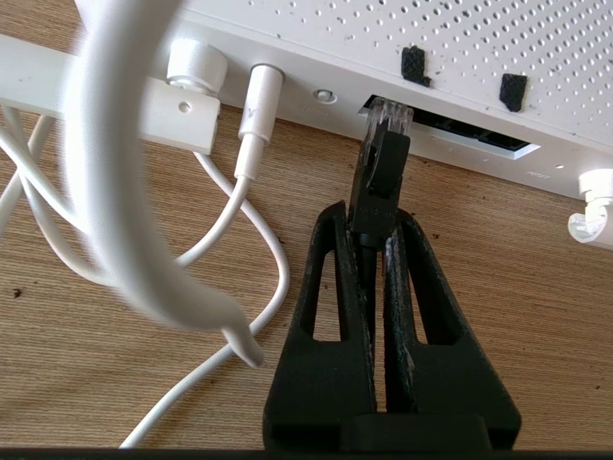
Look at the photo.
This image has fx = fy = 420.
### What is the distance between the camera and the router at (560, 58)? No need to be exact. Reply in plain English.
Approximately 5 inches.

### Which object lies further away from the lens, pixel (504, 363) or pixel (22, 215)? Reply in plain English.
Pixel (504, 363) is farther.

### Which object, pixel (473, 137) or pixel (60, 66), has more distance to the camera? Reply in plain English.
pixel (473, 137)

### I'm wondering how far the router at (560, 58) is from pixel (60, 66). No need to be exact. Reply in plain English.
approx 5 inches

### Say how far pixel (282, 108) is from pixel (569, 347). No need to be exact. Reply in plain English.
About 5 inches apart.

### What is the true 3D distance from pixel (504, 363) to pixel (606, 220)? No need to be exact. Reply in plain English.
approx 2 inches

